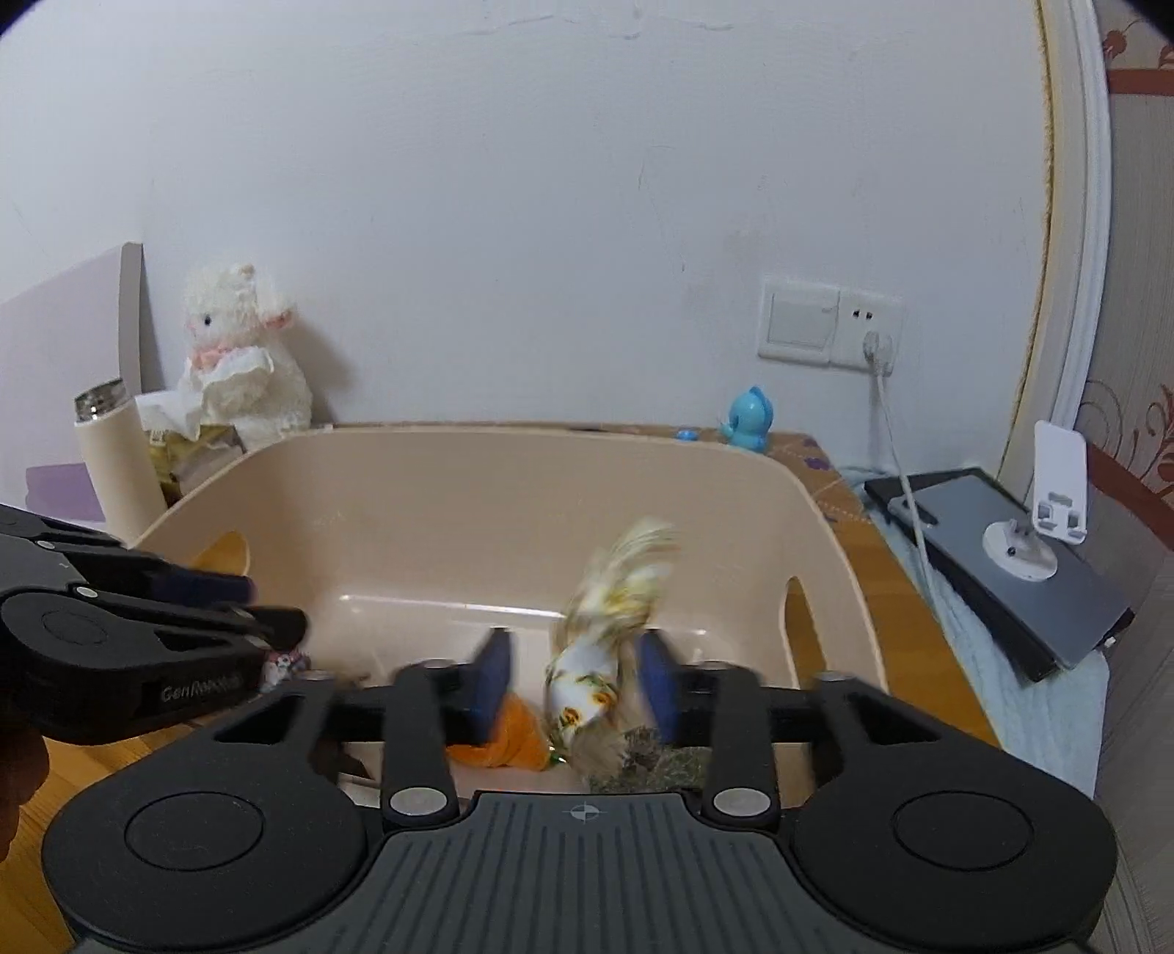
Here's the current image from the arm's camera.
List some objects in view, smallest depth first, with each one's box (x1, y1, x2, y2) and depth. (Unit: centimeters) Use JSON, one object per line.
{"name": "beige plastic basket", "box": [138, 426, 886, 705], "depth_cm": 32.0}
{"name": "white plush lamb", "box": [179, 264, 311, 451], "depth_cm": 45.4}
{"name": "blue toy figurine", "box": [720, 386, 773, 453], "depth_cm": 50.9}
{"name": "white wall socket", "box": [830, 288, 905, 375], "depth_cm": 52.2}

